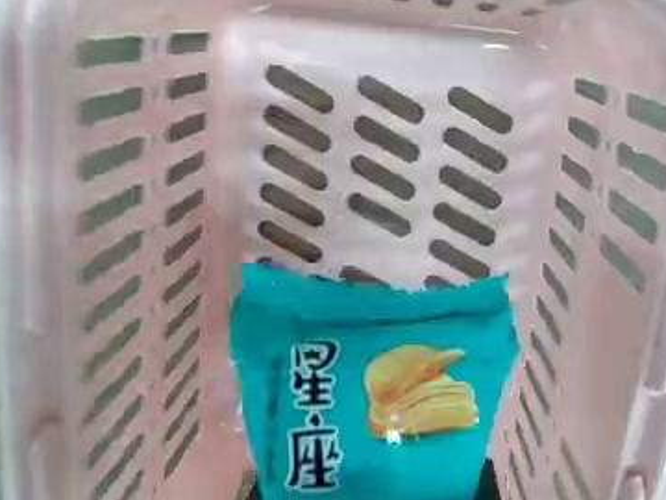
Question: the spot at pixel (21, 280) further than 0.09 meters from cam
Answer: yes

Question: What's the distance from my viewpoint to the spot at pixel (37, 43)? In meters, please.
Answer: 0.187 meters

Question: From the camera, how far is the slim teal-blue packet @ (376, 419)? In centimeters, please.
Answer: 13.1 centimeters

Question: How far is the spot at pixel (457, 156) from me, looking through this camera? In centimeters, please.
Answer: 32.8 centimeters

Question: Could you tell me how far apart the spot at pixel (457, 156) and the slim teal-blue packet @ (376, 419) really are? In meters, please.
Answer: 0.217 meters

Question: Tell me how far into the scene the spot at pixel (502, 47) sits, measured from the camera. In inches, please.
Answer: 12.2 inches

